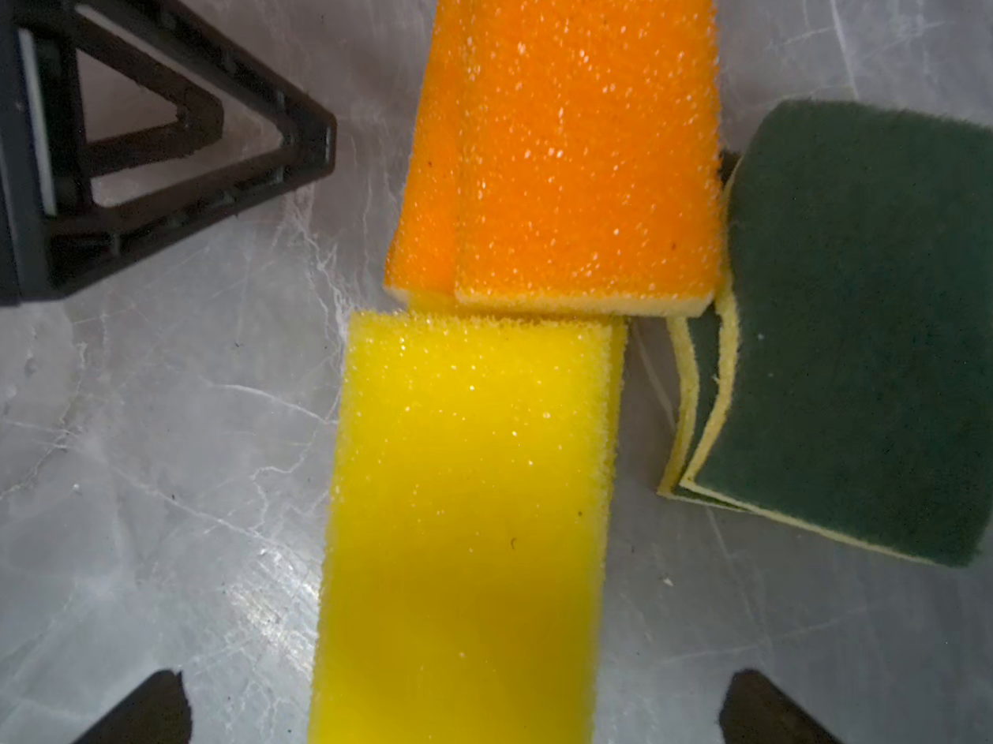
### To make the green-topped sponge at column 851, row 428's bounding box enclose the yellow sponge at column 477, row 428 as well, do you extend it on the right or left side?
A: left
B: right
A

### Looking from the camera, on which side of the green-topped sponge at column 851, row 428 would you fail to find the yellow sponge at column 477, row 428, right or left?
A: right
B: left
A

